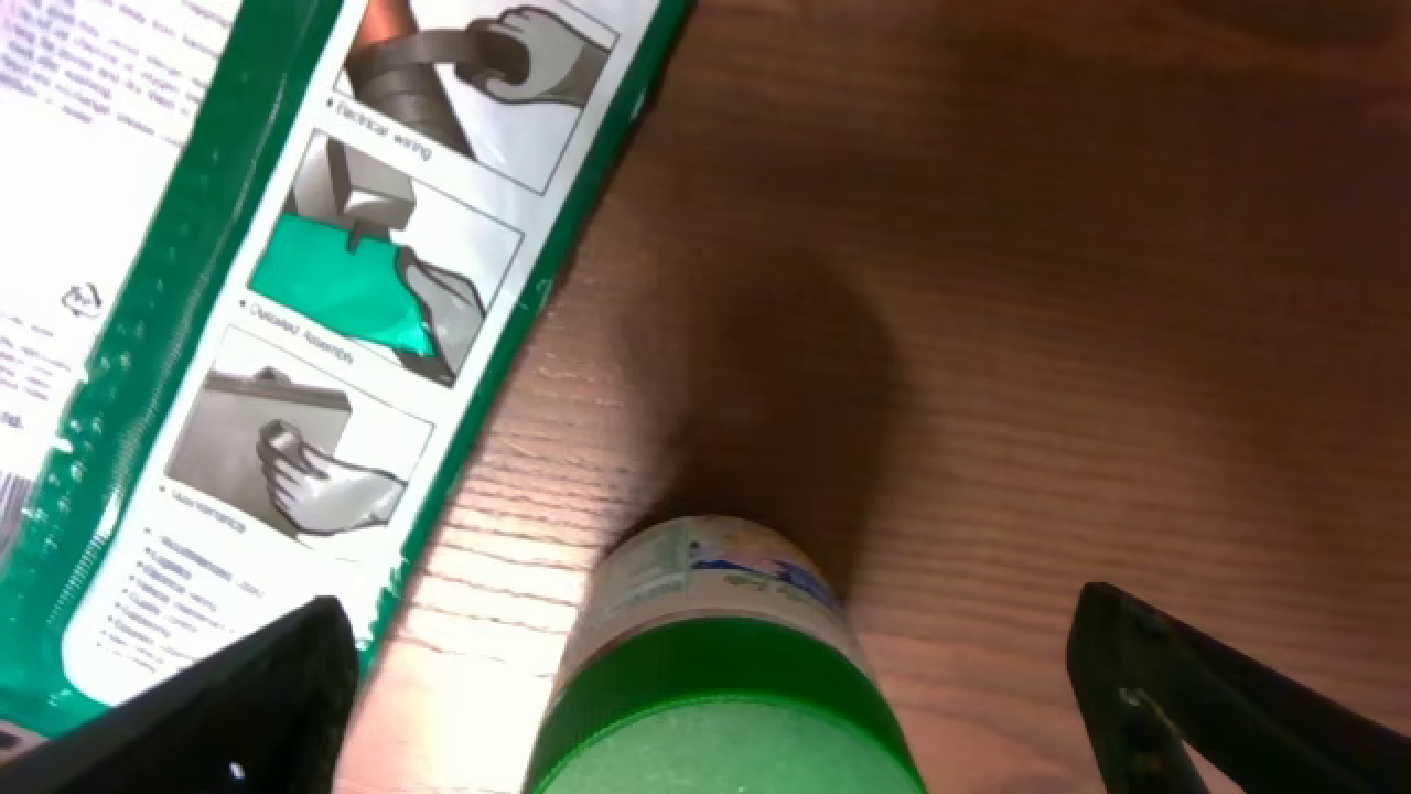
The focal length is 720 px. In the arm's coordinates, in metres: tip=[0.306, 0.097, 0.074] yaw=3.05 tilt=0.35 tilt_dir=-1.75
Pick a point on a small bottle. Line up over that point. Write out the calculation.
Small bottle: at (717, 664)
Going straight down, the gripper lands at: (693, 559)
Error right in the picture: about 0.004 m
Error up in the picture: about -0.006 m
Picture right, in the arm's axes = (cos(yaw), sin(yaw)) = (cos(3.05), sin(3.05)) = (-0.996, 0.091)
Picture up, in the arm's axes = (-sin(yaw), cos(yaw)) = (-0.091, -0.996)
Move = error right * picture right + error up * picture up = 0.004 * (-0.996, 0.091) + (-0.006) * (-0.091, -0.996) = (-0.003, 0.006) m
Goal = tip + move = (0.306, 0.097) + (-0.003, 0.006) = (0.303, 0.103) m
Length of the move = sqrt((-0.003)^2 + 0.006^2) = 0.007 m
Lined up before moving (within 0.02 m)? 0.007 < 0.02, so yes
